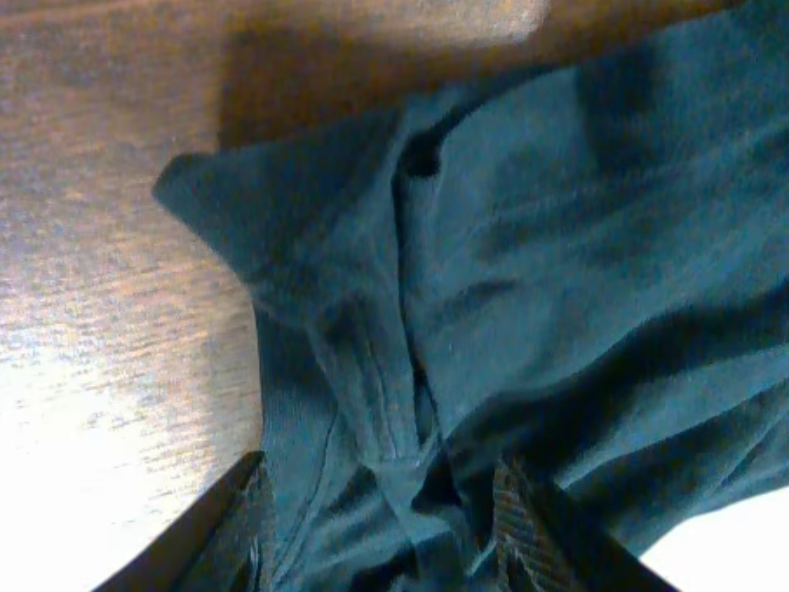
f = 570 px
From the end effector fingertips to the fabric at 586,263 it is 7.8 cm.
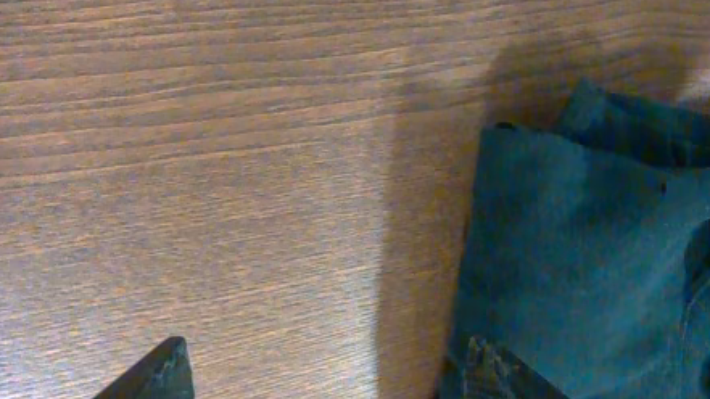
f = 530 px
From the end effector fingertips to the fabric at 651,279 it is 14.9 cm.
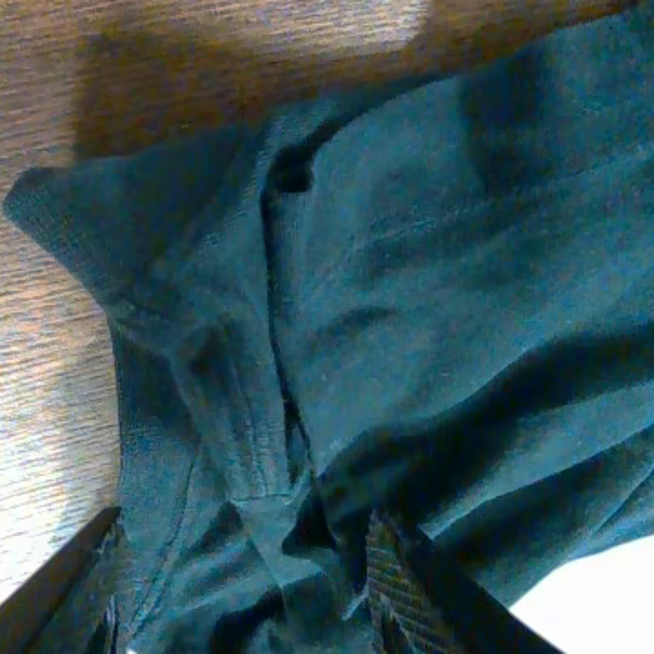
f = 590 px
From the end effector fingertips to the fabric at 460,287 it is 7.9 cm.
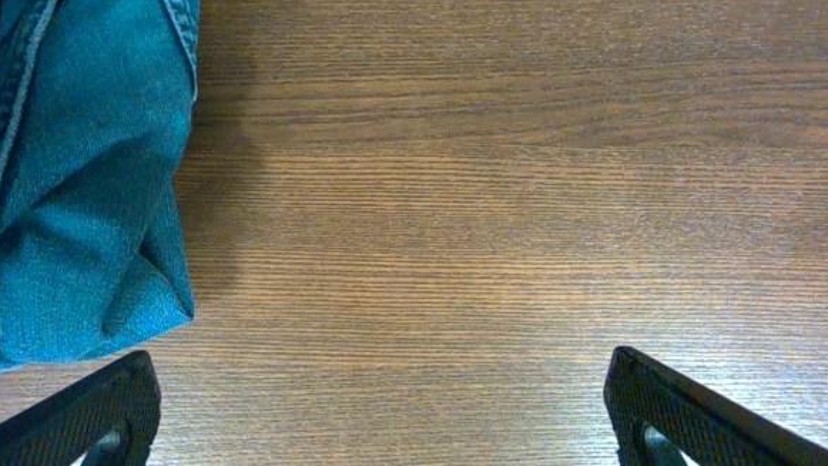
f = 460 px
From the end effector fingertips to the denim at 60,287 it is 12.3 cm.
